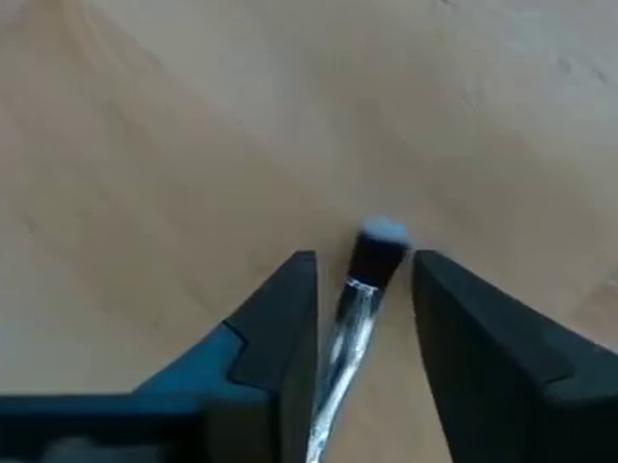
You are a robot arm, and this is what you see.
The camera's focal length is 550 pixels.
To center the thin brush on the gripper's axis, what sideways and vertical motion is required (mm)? Right by 1 mm, up by 10 mm.
